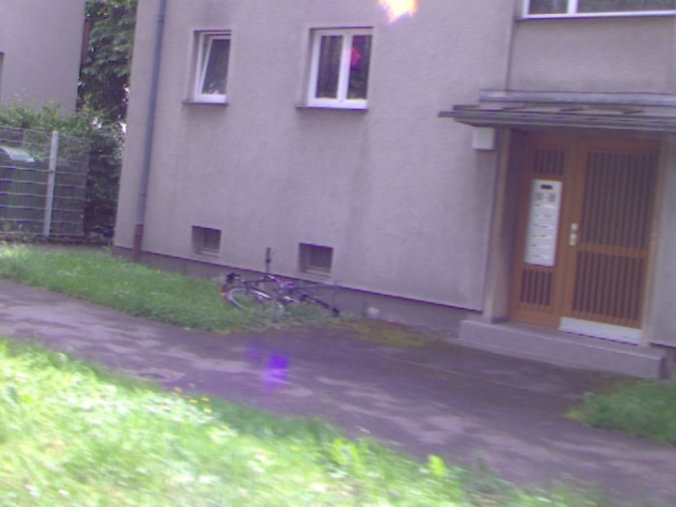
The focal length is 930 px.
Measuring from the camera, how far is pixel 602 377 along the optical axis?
8.98 meters

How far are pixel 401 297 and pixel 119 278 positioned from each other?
3.38 metres

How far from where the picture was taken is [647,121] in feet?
28.6

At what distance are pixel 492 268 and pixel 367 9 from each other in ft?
11.4

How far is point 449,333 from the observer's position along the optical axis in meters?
10.7

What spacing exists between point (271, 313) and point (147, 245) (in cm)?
384

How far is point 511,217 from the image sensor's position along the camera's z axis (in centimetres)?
1054

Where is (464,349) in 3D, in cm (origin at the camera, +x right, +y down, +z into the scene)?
(132, 96, 981)

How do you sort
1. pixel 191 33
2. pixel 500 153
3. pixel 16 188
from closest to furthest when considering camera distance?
pixel 500 153 < pixel 191 33 < pixel 16 188

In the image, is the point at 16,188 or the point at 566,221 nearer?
the point at 566,221

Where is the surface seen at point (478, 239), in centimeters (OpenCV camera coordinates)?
(157, -15, 1049)

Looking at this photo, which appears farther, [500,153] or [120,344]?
[500,153]

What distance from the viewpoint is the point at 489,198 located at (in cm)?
1039

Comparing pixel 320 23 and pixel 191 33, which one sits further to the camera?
pixel 191 33

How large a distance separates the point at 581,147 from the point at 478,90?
1292 millimetres

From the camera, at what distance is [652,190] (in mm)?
9942

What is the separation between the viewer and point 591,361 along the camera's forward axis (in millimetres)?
9594

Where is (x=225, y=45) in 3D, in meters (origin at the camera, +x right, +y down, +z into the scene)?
(-1.66, -2.96, 13.49)

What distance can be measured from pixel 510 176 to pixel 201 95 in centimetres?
492

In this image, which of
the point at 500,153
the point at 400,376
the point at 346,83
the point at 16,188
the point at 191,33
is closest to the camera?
the point at 400,376

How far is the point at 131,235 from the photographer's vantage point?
13.6m

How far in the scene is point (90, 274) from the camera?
10904 millimetres

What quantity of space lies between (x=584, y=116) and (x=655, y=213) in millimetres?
1459
